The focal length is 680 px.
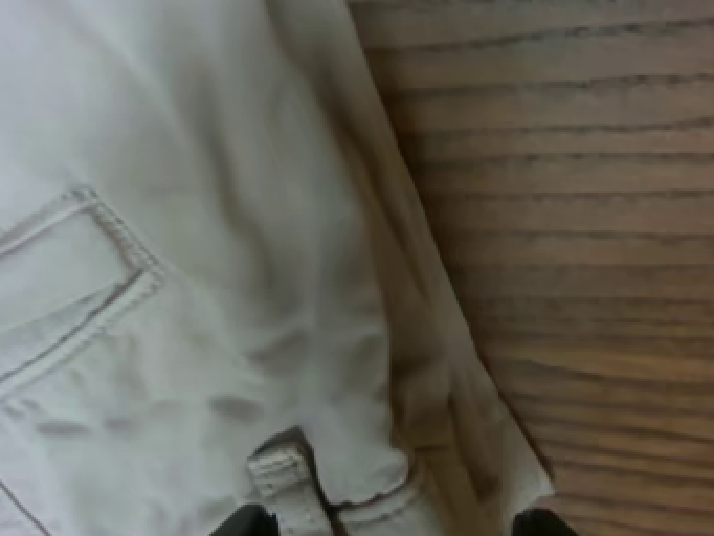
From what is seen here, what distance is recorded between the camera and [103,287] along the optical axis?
17.4cm

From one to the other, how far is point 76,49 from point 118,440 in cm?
10.0

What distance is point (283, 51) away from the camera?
0.15m

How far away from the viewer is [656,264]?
0.528 ft

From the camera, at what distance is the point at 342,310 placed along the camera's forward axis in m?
0.16

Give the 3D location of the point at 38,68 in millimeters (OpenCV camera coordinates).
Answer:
(-73, -46, 162)

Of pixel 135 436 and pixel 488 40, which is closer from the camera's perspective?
pixel 488 40

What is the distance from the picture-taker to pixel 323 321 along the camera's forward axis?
0.17 metres

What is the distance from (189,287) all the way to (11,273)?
46 mm

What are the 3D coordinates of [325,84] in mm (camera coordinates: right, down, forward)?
(-7, -41, 156)

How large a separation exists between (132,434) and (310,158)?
90 millimetres

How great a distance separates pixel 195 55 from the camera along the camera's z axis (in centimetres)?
15.5

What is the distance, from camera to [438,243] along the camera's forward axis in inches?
6.54

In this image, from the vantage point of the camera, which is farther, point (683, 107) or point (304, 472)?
point (304, 472)

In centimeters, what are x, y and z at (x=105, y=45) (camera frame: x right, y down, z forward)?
(-5.6, -5.0, 15.8)

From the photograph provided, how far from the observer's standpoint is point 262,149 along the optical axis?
158mm

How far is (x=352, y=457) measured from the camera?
17.0 centimetres

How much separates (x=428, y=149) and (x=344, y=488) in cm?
8.8

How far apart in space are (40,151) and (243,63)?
5.5cm

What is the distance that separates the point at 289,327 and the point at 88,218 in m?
0.06
